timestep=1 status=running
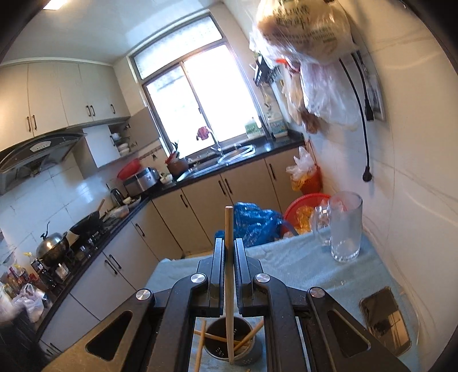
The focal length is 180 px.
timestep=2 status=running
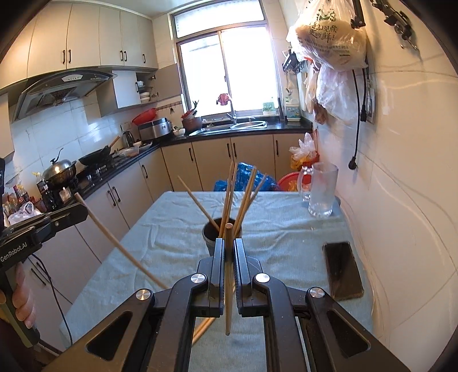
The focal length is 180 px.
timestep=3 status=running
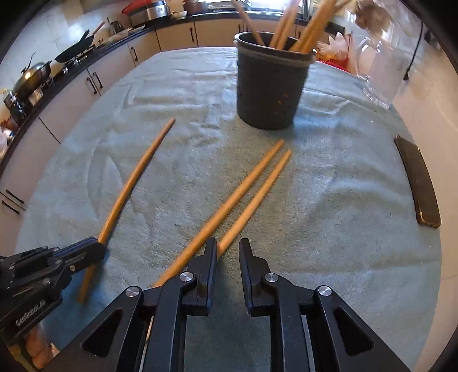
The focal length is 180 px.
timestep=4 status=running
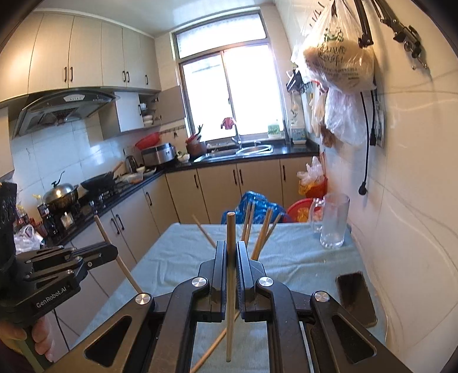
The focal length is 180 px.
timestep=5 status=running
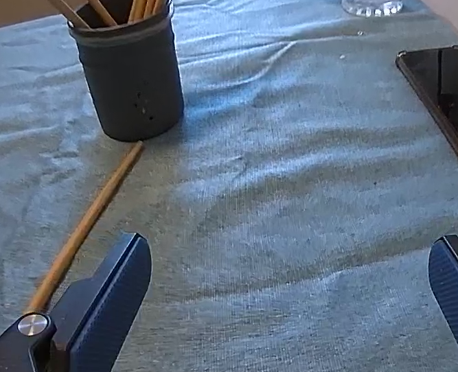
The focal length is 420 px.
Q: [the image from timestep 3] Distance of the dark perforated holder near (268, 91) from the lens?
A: The dark perforated holder near (268, 91) sits about 0.14 metres away.
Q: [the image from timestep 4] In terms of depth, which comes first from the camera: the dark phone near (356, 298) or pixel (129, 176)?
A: That's the dark phone near (356, 298).
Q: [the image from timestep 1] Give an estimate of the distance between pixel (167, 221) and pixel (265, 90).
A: Approximately 1.57 metres.
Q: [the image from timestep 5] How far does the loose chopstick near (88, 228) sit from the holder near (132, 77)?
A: It comes to 0.11 metres.
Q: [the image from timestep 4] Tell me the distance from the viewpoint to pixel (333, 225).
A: It's about 0.44 metres away.
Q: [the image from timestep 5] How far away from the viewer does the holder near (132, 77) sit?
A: It's about 0.29 metres away.
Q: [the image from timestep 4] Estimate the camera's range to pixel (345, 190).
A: I'd say 0.80 metres.
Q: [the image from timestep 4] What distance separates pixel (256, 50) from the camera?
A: Roughly 1.65 metres.
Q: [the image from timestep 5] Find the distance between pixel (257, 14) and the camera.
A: Its depth is about 0.49 metres.
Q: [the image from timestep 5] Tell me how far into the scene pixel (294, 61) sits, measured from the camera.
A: Maybe 0.39 metres.
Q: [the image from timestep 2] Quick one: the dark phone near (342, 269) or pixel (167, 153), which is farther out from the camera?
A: Pixel (167, 153) sits farther back.
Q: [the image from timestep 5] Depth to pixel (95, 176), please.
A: 0.31 metres or so.
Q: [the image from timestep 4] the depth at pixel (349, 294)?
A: 0.29 metres, roughly.
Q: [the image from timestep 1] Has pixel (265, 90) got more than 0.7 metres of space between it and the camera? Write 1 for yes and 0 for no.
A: 1
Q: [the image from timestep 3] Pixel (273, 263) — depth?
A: Estimated at 0.12 metres.
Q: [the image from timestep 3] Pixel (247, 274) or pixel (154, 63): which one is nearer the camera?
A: It's pixel (247, 274).
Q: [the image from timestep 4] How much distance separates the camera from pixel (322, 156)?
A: Around 1.20 metres.
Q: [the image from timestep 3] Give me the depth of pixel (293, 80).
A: It's roughly 0.13 metres from the lens.
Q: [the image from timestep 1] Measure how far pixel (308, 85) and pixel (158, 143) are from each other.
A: Roughly 1.83 metres.
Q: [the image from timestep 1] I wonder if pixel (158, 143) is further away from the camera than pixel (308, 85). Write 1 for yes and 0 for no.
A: 1
